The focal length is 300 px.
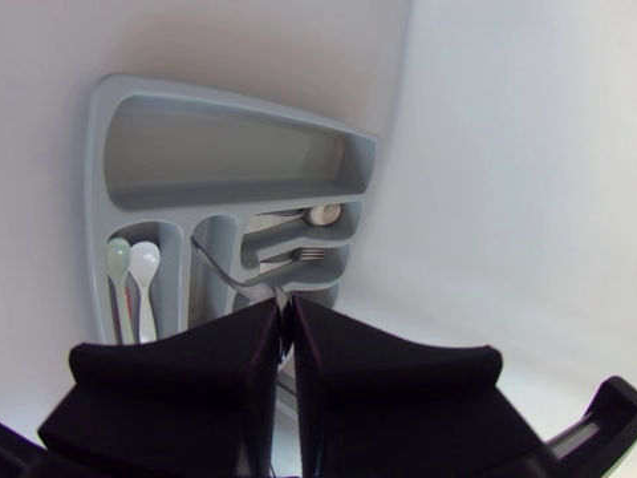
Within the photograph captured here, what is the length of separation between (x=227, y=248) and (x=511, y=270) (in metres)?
0.533

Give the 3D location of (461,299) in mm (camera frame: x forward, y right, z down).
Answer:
(575, 300, 128)

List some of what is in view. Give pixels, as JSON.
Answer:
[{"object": "metal spoon", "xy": [323, 211]}]

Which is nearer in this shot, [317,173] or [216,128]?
[216,128]

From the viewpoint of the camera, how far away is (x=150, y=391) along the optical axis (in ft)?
0.128

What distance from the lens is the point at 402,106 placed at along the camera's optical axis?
1.823ft

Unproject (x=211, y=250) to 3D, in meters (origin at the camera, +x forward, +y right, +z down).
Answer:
(0.250, -0.092, 0.010)

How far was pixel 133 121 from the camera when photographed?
166 millimetres

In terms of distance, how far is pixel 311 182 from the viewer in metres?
0.367

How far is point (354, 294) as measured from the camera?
2.316ft

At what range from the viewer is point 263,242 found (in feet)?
1.061

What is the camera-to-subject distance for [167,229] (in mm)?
200

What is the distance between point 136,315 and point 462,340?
61.8 centimetres

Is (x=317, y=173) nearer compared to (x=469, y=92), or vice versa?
(x=317, y=173)

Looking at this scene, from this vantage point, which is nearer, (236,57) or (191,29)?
(191,29)

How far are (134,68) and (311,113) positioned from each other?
0.155 metres

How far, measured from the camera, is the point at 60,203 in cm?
14.1

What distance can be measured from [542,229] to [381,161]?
0.362m
